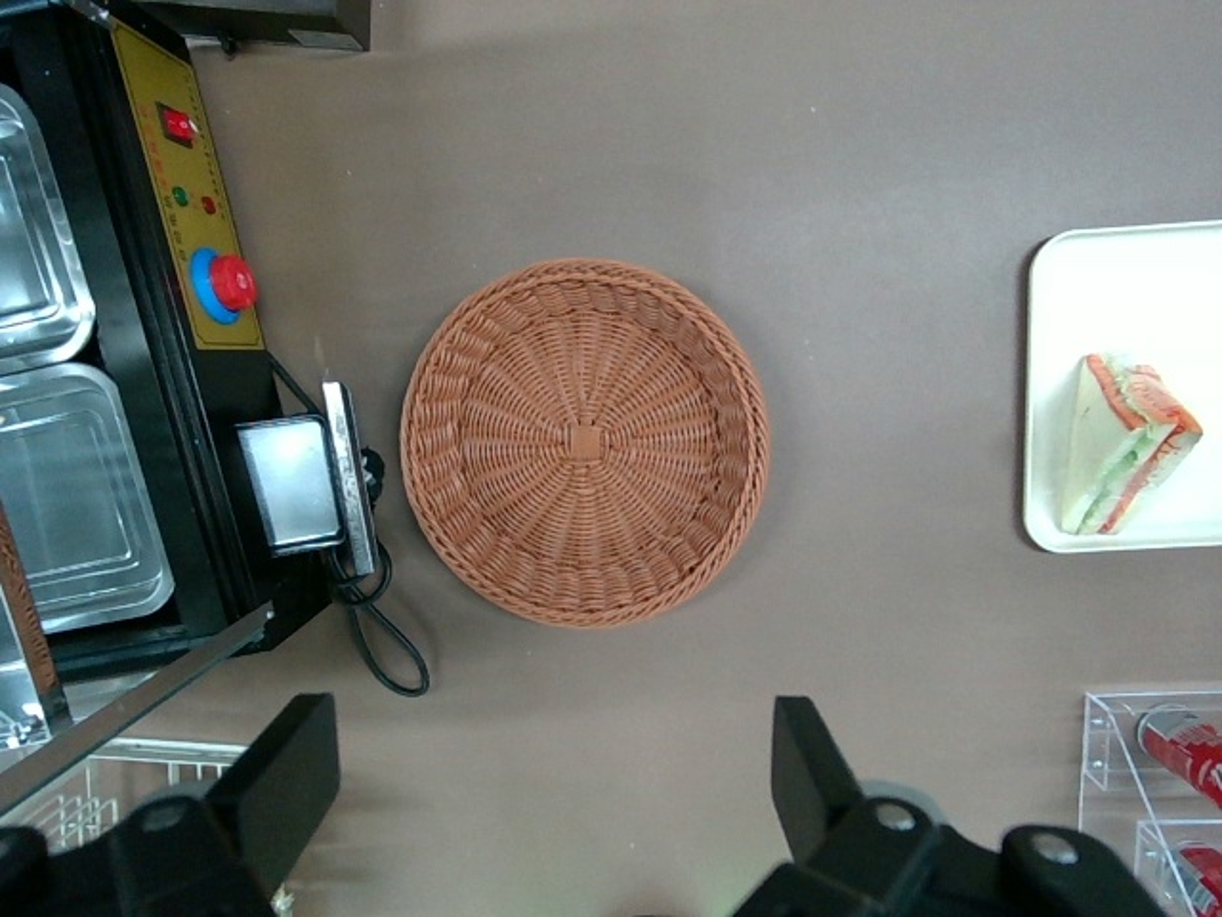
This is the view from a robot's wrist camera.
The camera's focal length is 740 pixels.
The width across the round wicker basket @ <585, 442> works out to 289 millimetres.
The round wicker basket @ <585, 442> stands 59 millimetres high.
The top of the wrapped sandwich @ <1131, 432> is 107 millimetres above the table.
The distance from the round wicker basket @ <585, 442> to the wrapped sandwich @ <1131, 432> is 403 millimetres.
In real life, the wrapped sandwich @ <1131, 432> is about 125 millimetres long.
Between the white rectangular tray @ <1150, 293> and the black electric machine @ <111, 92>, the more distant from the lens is the white rectangular tray.
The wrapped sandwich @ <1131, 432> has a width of 79 millimetres.
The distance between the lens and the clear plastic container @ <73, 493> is 554 millimetres.
